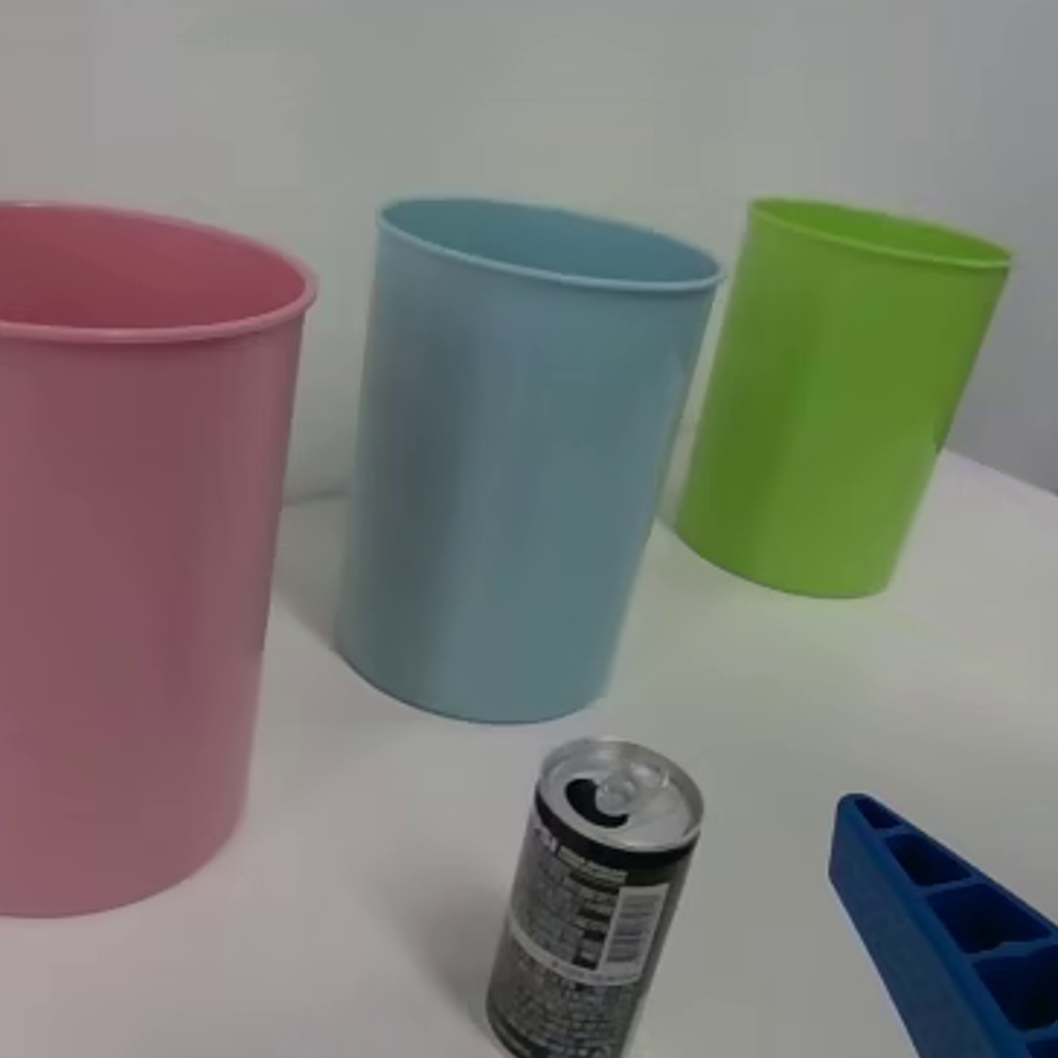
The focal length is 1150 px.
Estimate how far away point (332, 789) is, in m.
0.503
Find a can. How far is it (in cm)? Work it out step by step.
Position in the image: (608, 850)
Opposite edges: (512, 889), (667, 927)
Size in pixels = sqrt((667 - 512)**2 + (927 - 889)**2) = 160 px
Actual size ~ 5.0 cm
Distance = focal length * actual size / size in pixels = 1150 * 5.0 / 160 = 35.9 cm
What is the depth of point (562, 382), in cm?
48.1
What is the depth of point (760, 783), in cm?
54.9
